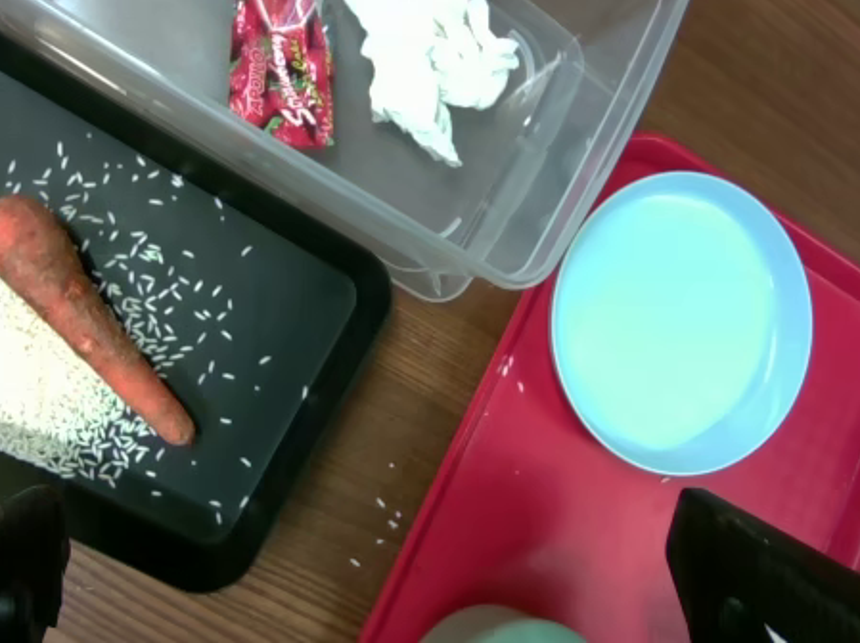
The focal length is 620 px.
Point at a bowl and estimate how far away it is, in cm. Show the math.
Pixel: (680, 310)
Edge pixels: (681, 173), (681, 475)
Apparent size = 475 - 173 = 302 px
Real size ≈ 18.4 cm
Depth = focal length · real size / apparent size = 620 · 18.4 / 302 = 37.8 cm
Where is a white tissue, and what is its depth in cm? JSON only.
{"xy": [433, 48], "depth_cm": 33.3}
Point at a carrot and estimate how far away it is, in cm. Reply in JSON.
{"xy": [23, 242], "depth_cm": 28.0}
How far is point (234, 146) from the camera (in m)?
0.27
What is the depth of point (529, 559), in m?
0.37
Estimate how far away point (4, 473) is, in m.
0.30
